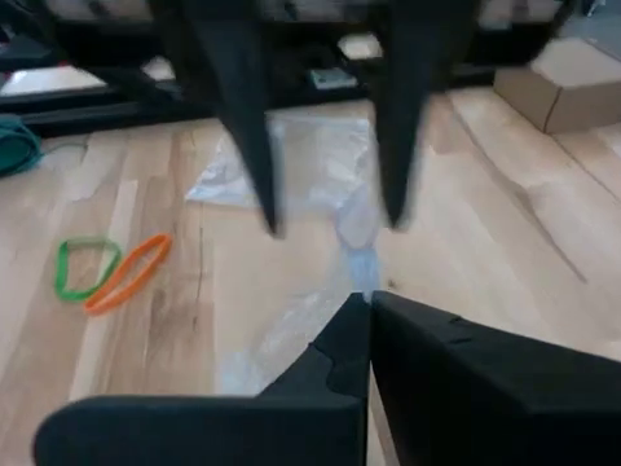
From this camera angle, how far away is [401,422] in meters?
0.066

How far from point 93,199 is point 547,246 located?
0.395 m

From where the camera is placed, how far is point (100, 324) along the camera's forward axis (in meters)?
0.294

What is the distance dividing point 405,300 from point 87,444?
7.2cm

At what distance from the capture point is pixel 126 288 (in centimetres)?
31.0

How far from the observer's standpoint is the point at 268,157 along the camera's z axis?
114 mm

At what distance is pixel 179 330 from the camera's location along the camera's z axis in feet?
0.941

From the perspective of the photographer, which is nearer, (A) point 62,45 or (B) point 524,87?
(A) point 62,45

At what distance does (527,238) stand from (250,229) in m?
0.226

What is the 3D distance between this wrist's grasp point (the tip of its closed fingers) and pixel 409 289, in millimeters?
202

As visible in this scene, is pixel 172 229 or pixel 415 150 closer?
pixel 415 150

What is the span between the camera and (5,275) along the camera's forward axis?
0.331 meters

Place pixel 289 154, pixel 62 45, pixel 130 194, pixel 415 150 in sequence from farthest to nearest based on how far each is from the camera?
pixel 289 154, pixel 130 194, pixel 62 45, pixel 415 150

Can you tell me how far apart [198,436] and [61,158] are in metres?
0.483

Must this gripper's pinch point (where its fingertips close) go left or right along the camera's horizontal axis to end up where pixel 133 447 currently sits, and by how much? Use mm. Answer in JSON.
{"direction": "left", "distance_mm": 31}

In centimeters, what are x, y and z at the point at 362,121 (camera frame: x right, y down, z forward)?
(5.8, -12.4, 46.2)

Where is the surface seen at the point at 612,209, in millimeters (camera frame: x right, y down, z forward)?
(262, -21, 349)

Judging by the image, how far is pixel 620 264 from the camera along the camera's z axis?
12.05 inches

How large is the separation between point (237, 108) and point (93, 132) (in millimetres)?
431

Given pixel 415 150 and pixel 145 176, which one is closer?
pixel 415 150

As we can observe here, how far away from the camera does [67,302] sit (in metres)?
0.309

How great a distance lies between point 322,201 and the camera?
0.371m

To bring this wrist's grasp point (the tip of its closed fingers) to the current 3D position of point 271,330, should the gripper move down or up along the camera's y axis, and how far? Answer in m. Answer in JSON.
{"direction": "down", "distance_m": 0.047}

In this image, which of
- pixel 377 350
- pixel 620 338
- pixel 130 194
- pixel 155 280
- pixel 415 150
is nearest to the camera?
pixel 377 350

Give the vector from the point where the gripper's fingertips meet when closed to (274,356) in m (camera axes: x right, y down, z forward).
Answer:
(-0.038, 0.060, 0.161)

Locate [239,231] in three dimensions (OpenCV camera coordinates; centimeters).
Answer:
(-5.8, -0.2, 35.2)

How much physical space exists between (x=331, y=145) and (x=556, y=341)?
0.268 meters
